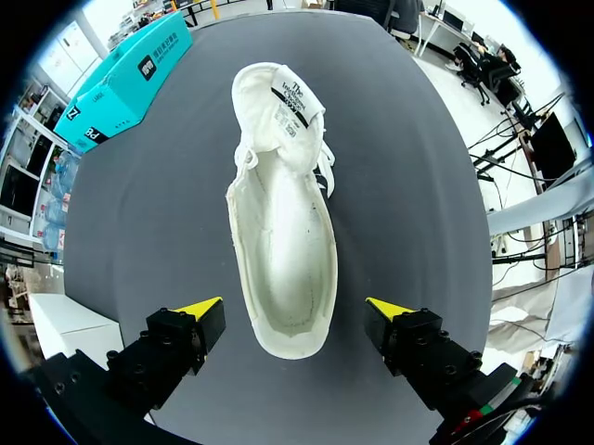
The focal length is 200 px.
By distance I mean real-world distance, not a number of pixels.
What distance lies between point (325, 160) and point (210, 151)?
0.168 metres

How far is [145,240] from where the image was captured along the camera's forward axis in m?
0.231

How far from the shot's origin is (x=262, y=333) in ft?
0.390

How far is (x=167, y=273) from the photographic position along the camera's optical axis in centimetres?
22.2

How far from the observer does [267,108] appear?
4.70 inches

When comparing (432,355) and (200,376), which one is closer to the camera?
(432,355)

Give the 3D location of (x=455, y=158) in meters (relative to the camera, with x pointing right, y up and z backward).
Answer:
(0.294, 0.126, -0.254)

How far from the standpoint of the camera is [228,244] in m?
0.229

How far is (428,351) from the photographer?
4.8cm

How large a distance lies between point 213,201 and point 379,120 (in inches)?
11.16

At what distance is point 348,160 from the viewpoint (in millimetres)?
250

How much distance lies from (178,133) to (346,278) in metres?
0.347

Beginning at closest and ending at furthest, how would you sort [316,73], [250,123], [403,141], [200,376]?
[250,123] → [200,376] → [403,141] → [316,73]

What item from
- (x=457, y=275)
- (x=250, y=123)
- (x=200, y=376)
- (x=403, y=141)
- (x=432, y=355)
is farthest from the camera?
(x=403, y=141)

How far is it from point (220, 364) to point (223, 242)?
16.7 cm

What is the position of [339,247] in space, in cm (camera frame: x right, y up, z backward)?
(5.2, -2.5, -22.8)

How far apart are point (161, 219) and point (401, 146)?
0.377 meters

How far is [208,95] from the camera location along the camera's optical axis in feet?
0.928

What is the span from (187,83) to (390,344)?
1.689 ft

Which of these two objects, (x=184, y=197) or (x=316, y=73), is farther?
(x=316, y=73)

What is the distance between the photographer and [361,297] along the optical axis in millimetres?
216

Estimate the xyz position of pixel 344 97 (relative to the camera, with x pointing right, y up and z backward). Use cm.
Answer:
(8.5, 22.2, -27.5)

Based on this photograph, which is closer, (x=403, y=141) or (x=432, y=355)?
(x=432, y=355)
